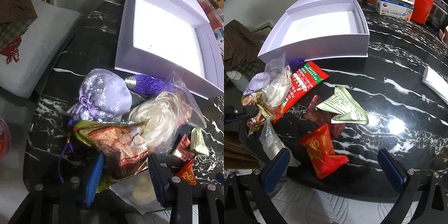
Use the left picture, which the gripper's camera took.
What's the distance to pixel (116, 186) from the camera position in inches? Roughly is fine. 6
What's the distance to the crinkled snack packet at (124, 148) from the camera position in inches? Roughly is fine. 4
What's the distance to pixel (214, 153) from the camera position in inches? Roughly is fine. 9
What's the distance to pixel (94, 99) from the camera position in inches? Roughly is fine. 5
